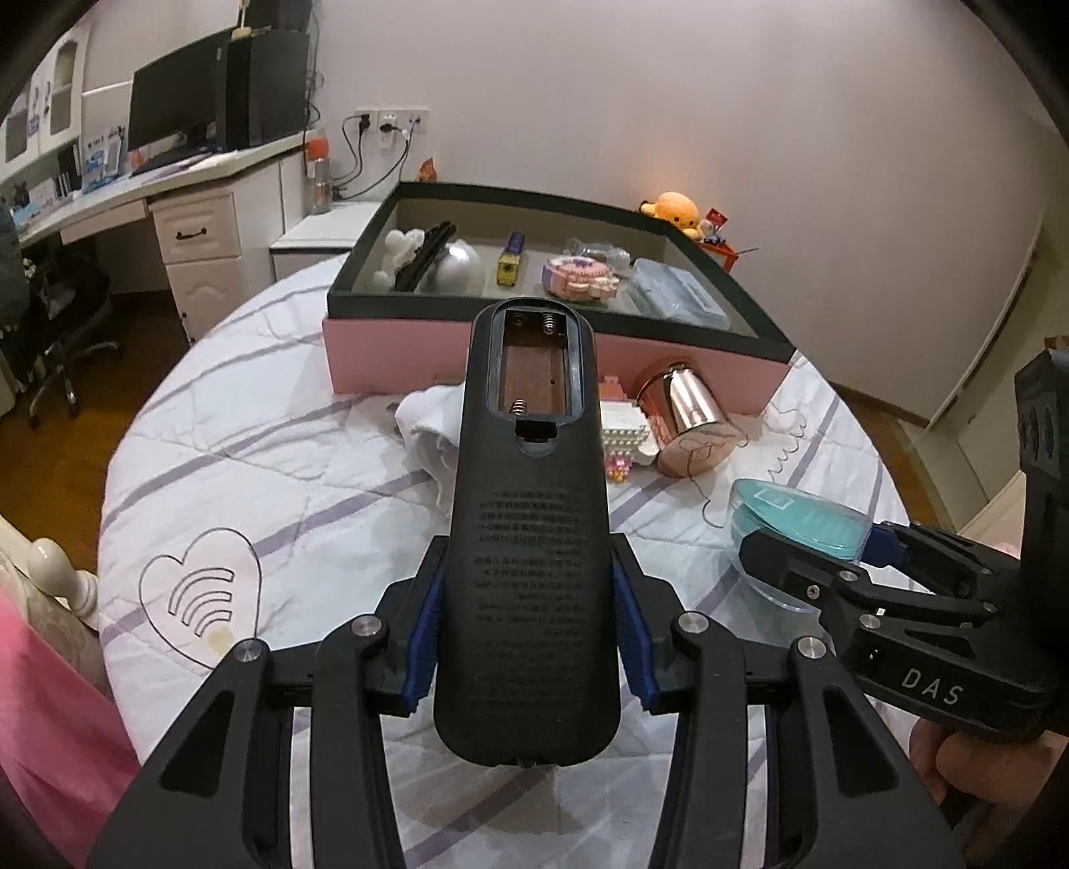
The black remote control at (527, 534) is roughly 4.2 centimeters across.
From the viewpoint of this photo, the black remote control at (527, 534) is 10.1 centimeters away.
